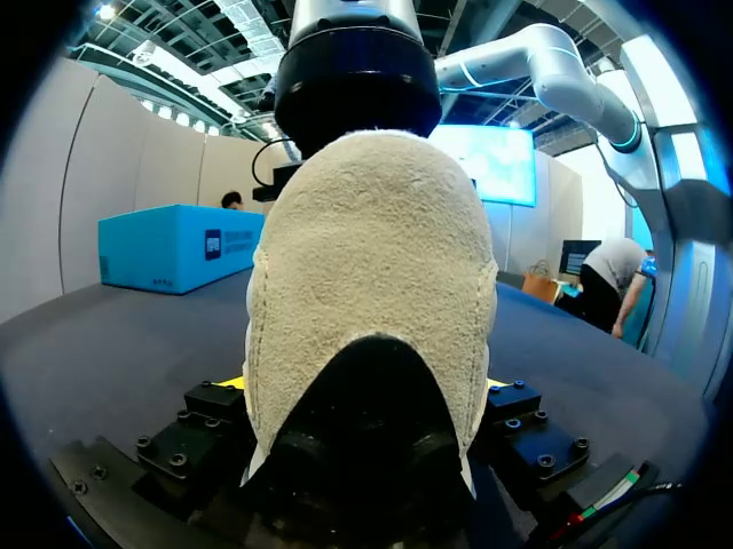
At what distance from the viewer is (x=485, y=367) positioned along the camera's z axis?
59 mm

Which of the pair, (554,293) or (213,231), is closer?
(213,231)

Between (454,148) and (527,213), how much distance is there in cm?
93.2

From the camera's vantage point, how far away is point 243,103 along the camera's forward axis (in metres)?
3.658

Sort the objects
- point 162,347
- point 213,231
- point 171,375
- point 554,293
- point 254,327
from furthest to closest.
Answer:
1. point 554,293
2. point 213,231
3. point 162,347
4. point 171,375
5. point 254,327

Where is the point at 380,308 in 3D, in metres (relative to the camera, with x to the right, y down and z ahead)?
(0.004, 0.006, 0.055)

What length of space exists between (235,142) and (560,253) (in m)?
3.673

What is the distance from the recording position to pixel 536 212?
1.846m

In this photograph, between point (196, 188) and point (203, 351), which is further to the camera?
point (196, 188)

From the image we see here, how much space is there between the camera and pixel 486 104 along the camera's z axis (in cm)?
319.8

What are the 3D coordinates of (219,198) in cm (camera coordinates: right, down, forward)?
(-146.0, -81.8, 202.1)

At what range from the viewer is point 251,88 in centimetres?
332.6

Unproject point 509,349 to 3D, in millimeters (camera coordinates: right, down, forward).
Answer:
(143, 69, 202)

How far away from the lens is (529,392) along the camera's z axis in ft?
0.215

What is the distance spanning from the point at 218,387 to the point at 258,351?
0.035 metres

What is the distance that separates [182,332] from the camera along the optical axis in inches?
7.47

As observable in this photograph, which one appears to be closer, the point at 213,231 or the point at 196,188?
the point at 213,231

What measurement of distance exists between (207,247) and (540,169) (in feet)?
8.761

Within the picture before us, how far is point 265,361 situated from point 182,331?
8.35 inches

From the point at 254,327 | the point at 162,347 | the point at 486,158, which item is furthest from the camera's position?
the point at 486,158

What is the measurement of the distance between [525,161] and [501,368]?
1930 millimetres

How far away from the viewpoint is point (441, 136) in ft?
5.485

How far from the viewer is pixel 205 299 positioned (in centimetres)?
29.6
